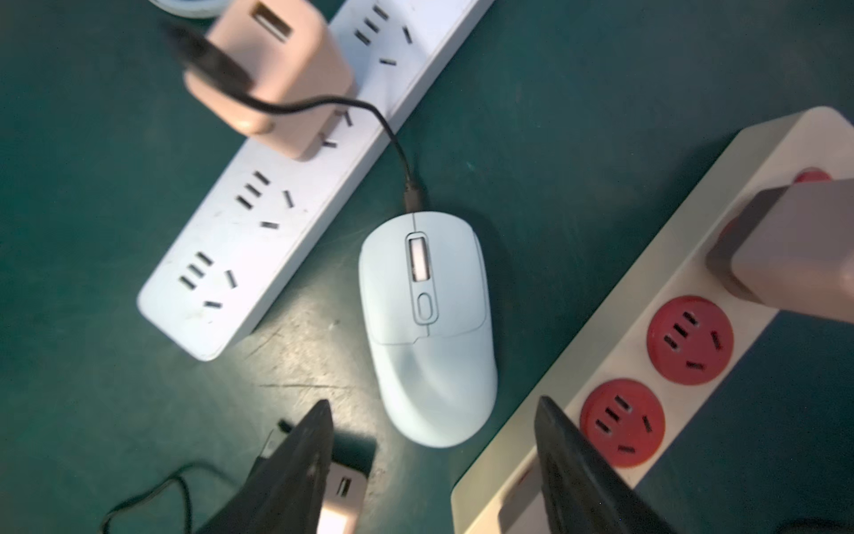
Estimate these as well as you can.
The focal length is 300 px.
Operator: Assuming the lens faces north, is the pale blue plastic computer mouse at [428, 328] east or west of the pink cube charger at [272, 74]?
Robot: east
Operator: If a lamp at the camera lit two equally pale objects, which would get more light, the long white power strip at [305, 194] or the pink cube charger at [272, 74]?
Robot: the pink cube charger
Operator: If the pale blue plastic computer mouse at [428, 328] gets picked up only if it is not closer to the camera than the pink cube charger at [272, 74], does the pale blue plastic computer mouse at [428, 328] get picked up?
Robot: yes
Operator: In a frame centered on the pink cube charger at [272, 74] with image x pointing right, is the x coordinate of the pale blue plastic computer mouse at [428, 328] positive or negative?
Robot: positive
